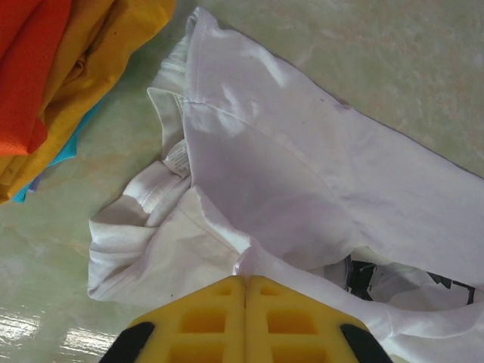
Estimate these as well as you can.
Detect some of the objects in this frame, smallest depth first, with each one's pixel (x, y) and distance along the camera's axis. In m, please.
- red-orange cloth: [32, 30], 0.158 m
- mustard yellow cloth: [97, 44], 0.184 m
- turquoise blue cloth: [69, 151], 0.203 m
- purple cloth: [34, 184], 0.214 m

